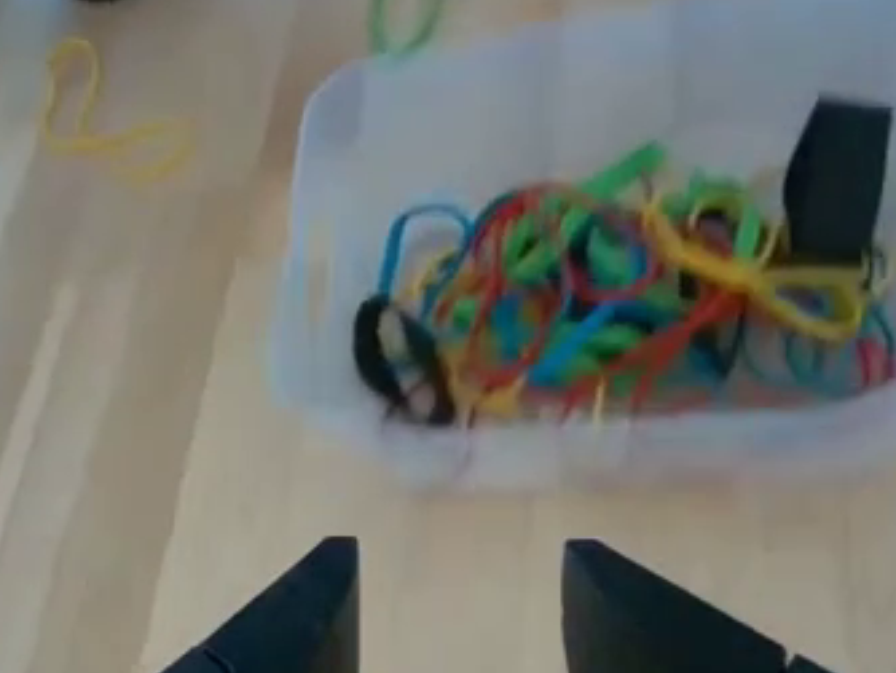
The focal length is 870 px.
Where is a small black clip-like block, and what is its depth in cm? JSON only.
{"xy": [832, 191], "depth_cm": 27.6}
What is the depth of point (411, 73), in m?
0.41
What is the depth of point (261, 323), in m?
0.37
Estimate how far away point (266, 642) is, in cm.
7.6
